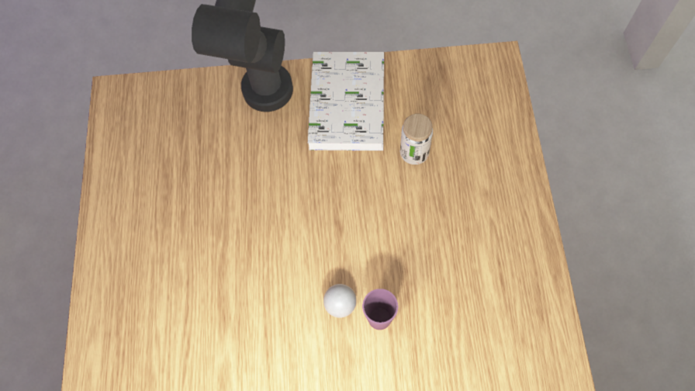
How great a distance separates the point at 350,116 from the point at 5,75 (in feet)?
5.077

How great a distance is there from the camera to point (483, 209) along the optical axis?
1392mm

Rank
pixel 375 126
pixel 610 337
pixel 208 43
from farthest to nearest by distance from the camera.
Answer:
pixel 610 337 > pixel 375 126 > pixel 208 43

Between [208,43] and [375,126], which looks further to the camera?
[375,126]

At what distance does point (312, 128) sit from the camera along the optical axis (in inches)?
57.07

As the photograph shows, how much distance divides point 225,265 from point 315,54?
0.543 metres

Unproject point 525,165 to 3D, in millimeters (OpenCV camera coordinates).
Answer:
(395, -66, 1430)

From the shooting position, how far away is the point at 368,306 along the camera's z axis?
126.9cm

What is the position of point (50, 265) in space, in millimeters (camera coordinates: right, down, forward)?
(-938, 222, 2037)

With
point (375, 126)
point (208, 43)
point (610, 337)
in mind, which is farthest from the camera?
point (610, 337)

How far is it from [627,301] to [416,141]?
1.001 metres

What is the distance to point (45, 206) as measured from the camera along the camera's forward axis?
2.120 metres

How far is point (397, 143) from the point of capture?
4.802 ft

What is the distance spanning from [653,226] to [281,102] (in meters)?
1.267

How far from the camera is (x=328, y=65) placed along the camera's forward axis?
151.6 cm

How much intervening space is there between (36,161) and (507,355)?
1709 millimetres

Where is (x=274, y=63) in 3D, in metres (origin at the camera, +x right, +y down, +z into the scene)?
(-0.154, -0.278, 1.354)

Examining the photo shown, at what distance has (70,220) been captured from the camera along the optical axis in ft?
6.878

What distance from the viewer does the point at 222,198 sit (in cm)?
142.5

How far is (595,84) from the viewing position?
7.323 ft

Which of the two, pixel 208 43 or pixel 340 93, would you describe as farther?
pixel 340 93

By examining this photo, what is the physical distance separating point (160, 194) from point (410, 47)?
1.218m
